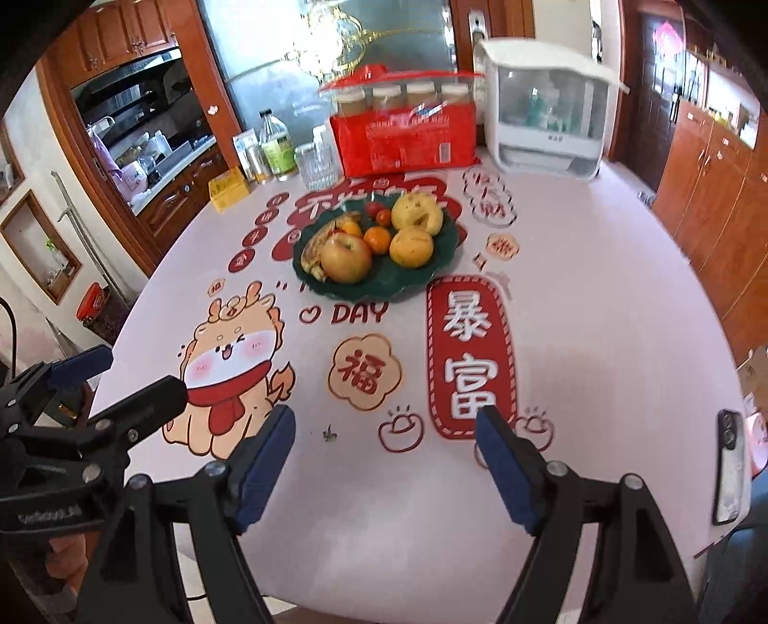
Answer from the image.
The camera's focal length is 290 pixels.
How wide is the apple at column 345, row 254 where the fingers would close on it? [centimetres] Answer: 6.5
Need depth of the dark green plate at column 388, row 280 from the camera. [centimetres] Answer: 37.6
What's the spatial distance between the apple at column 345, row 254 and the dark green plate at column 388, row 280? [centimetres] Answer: 6.7
